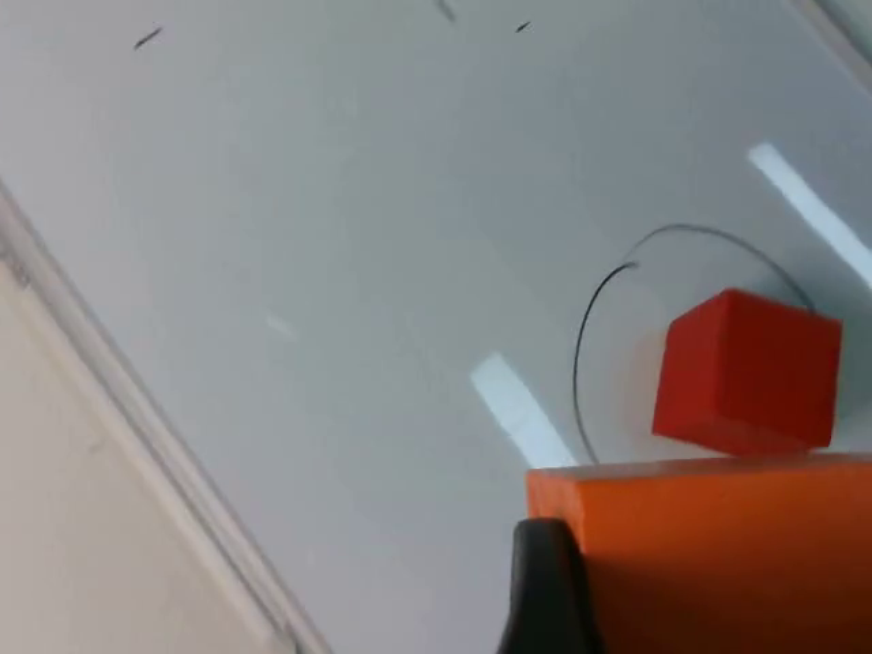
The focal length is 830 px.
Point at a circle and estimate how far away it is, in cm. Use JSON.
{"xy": [585, 342], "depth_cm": 36.4}
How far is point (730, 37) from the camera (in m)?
0.425
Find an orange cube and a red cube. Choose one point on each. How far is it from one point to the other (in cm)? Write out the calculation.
Orange cube: pixel (709, 552), depth: about 10.5 cm
Red cube: pixel (747, 369), depth: about 31.3 cm
Offset in the image plane: about 8.2 cm
Depth offset = 31.3 - 10.5 = 20.8 cm
Straight-line distance = sqrt(offset in the image plane^2 + depth offset^2) = sqrt(8.2^2 + 20.8^2) = 22.4 cm
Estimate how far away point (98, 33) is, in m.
0.369
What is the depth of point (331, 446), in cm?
33.7
